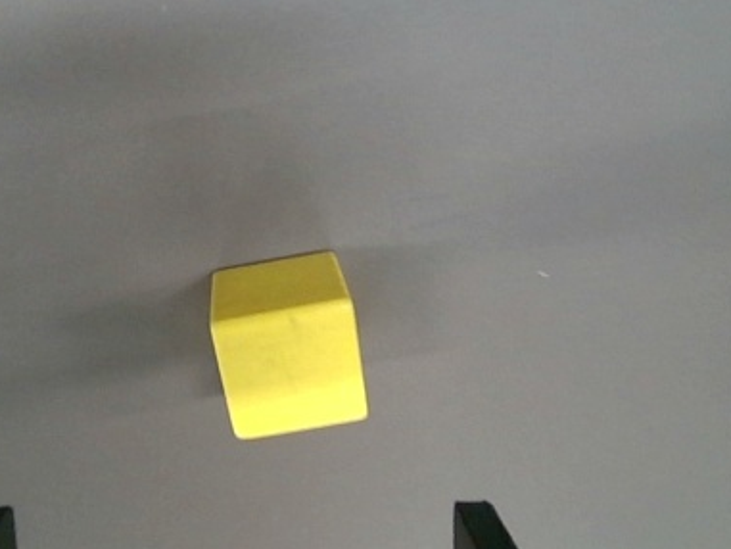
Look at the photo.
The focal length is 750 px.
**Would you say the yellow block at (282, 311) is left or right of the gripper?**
right

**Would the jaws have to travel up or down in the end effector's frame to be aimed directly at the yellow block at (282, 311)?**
up

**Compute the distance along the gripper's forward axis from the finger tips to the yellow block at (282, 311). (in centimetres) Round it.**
approx. 10 cm

